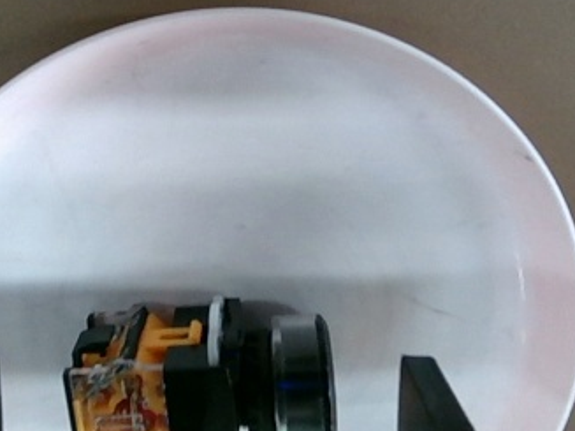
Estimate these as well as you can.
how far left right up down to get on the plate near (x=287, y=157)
0.8 in to the right, 1.9 in up.
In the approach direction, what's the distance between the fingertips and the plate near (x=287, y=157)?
0.8 in.
